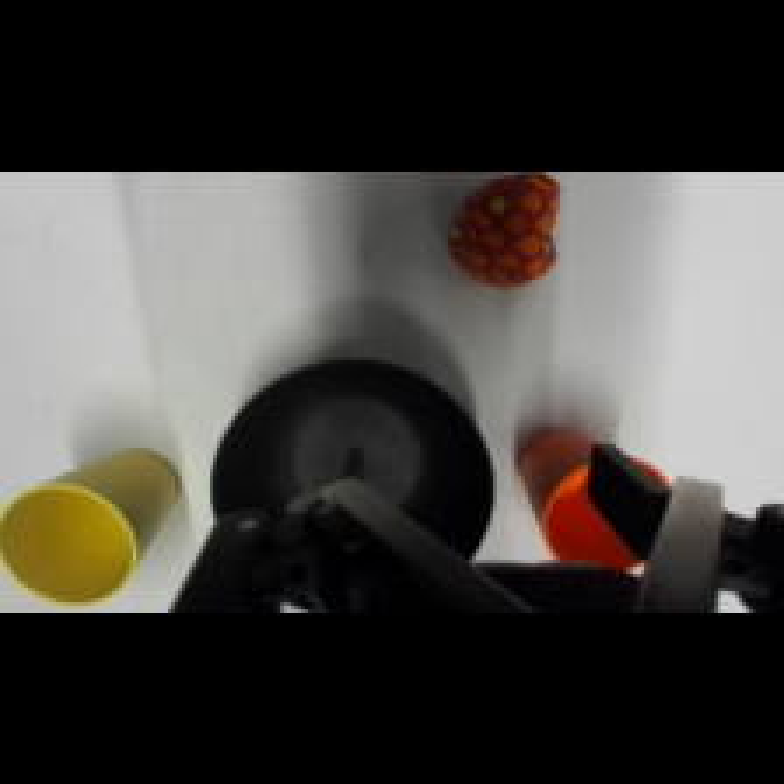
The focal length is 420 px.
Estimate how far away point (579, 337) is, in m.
0.305
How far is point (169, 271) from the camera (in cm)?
28.5
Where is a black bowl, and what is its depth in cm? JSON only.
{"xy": [421, 449], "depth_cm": 31.5}
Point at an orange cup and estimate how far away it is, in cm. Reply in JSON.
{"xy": [558, 467], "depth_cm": 26.2}
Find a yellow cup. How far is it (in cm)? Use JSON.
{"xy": [75, 540], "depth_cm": 28.7}
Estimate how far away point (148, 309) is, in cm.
29.0
